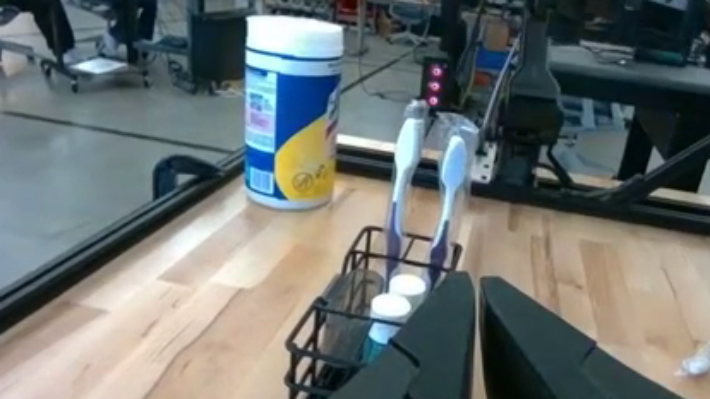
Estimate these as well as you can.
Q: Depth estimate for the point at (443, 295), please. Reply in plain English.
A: The point at (443, 295) sits about 95 mm away.
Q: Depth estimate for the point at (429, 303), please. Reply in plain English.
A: The point at (429, 303) sits about 91 mm away.
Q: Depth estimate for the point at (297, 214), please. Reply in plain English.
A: The point at (297, 214) sits about 527 mm away.
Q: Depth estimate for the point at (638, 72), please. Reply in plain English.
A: The point at (638, 72) sits about 953 mm away.
